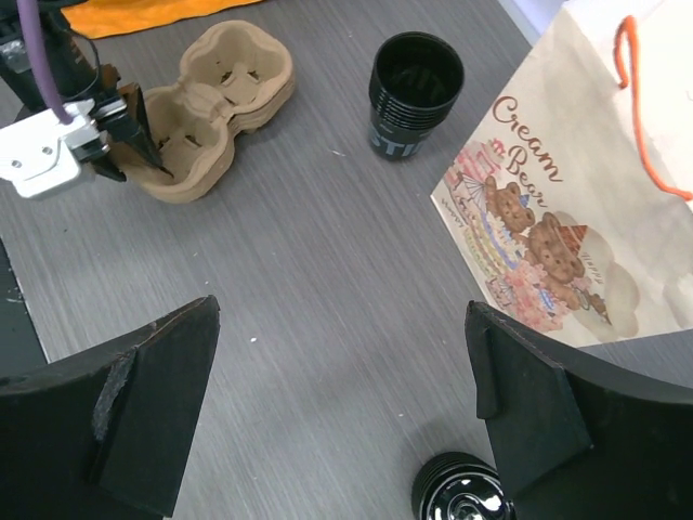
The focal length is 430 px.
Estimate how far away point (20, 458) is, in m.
0.06
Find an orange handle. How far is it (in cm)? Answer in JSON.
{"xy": [629, 26], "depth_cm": 17.8}
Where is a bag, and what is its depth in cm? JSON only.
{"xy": [561, 200], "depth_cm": 31.4}
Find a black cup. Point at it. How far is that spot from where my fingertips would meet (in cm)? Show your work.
Where the fingertips would meet: pixel (340, 310), depth: about 14.9 cm
Black cup: pixel (417, 78), depth: about 46.5 cm
Ahead = object depth - fingertip depth = 46.5 - 14.9 = 31.6 cm
Right of the fingertips: about 7.9 cm
Down from the fingertips: about -21.7 cm
Total distance = sqrt(ahead^2 + right^2 + down^2) = sqrt(31.6^2 + 7.9^2 + (-21.7)^2) = 39.1 cm
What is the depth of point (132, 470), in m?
0.09
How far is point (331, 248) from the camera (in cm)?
48.3
